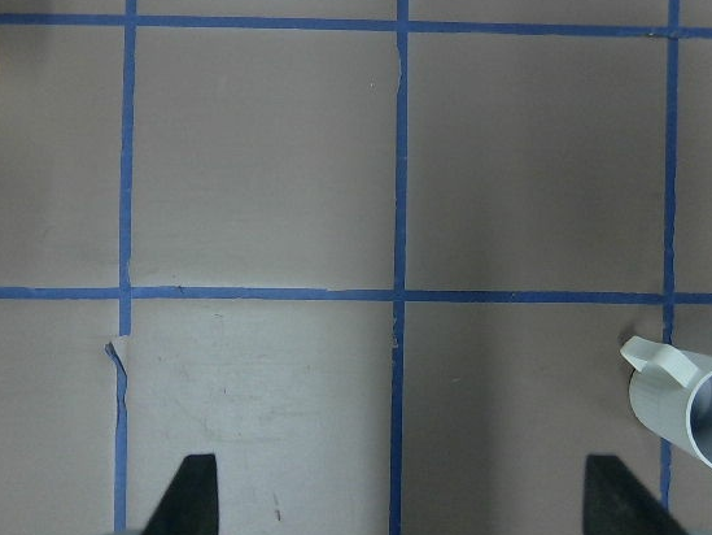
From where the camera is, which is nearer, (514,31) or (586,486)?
(586,486)

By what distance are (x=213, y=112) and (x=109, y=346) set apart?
222 mm

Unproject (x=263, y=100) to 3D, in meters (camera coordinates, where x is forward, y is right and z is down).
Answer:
(0.522, -0.080, -0.144)

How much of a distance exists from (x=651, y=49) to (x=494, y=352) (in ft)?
0.98

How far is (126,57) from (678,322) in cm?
53.7

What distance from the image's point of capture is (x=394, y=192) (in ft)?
1.74

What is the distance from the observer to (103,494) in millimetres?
535

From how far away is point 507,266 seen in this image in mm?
535

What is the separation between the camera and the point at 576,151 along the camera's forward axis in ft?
1.74

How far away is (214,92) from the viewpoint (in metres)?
0.52

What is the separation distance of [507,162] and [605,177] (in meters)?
0.09

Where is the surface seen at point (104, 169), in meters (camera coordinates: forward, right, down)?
(0.523, -0.217, -0.085)

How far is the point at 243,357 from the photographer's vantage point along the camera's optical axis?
0.53m

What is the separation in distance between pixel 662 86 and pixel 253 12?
1.190ft

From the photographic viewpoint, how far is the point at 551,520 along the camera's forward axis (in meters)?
0.55

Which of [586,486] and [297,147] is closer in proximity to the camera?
[586,486]

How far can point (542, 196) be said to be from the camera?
0.53 metres

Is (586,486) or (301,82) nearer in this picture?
(586,486)

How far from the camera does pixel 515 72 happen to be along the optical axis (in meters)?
0.52

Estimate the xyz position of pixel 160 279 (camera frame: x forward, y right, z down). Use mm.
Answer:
(529, -170, 11)

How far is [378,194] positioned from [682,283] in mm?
282
